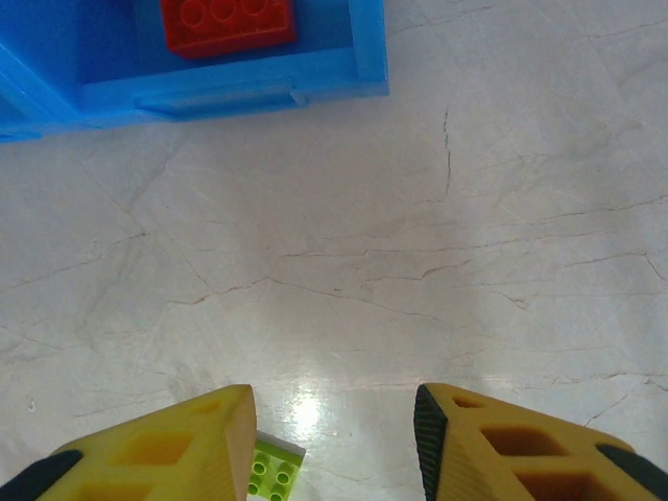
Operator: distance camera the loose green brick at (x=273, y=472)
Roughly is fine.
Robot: The loose green brick at (x=273, y=472) is at a depth of 25 centimeters.
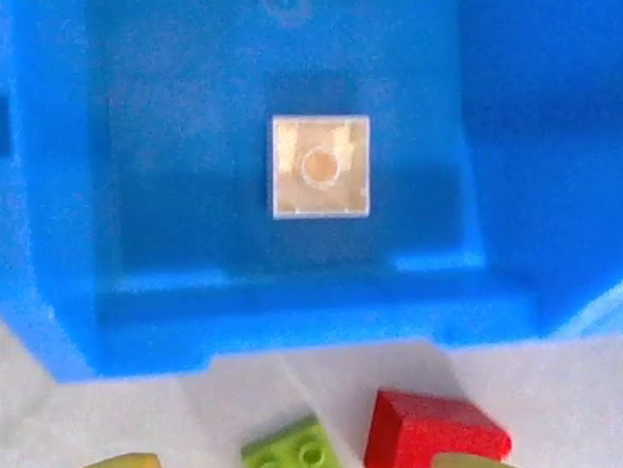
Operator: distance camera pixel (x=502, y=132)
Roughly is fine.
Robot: Pixel (x=502, y=132) is at a depth of 23 centimeters.
